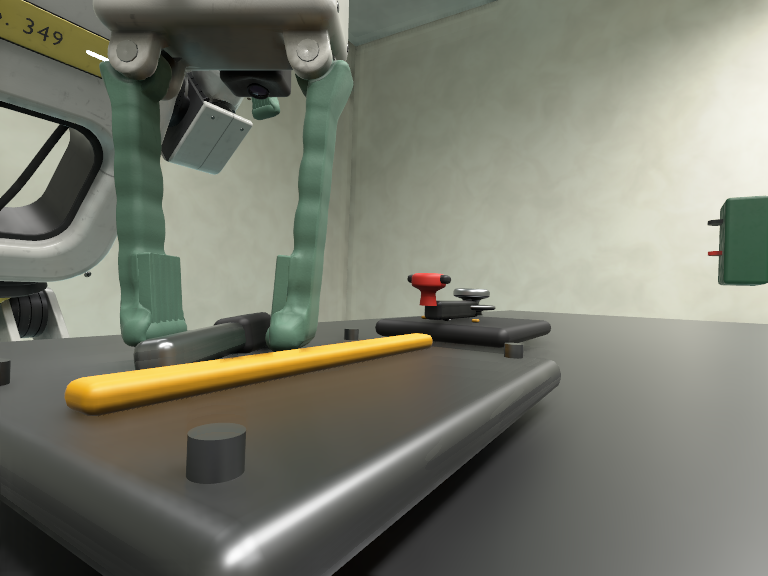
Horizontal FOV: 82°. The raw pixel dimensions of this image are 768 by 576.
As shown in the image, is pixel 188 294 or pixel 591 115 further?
pixel 591 115

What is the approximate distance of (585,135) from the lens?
14.470 feet

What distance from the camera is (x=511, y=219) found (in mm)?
4784

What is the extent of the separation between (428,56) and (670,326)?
211.48 inches

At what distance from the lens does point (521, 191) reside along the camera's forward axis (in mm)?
4734

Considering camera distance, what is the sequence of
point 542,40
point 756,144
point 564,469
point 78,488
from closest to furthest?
point 78,488
point 564,469
point 756,144
point 542,40

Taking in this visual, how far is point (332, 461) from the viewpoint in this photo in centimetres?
7.0

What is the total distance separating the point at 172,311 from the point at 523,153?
197.75 inches

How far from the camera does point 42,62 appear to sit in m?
0.627

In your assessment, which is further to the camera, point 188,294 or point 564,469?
point 188,294

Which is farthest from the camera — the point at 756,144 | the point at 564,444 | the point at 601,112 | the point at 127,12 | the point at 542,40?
the point at 542,40

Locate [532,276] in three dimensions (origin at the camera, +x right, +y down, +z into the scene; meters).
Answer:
(1.570, -0.122, 4.650)

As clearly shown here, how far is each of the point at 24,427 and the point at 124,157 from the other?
139mm

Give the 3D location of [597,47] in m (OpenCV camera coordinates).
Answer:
(2.122, -2.390, 4.372)

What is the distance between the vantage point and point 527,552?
3.28 inches

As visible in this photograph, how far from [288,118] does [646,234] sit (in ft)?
12.737

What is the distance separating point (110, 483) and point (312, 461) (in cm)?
2.8

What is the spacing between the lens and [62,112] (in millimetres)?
676

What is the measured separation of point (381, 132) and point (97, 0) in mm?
5853

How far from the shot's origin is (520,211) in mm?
4734

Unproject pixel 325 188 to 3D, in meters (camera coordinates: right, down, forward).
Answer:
(-0.025, -0.043, 0.190)

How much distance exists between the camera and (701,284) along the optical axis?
387.9cm

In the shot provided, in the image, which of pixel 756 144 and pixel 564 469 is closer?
pixel 564 469
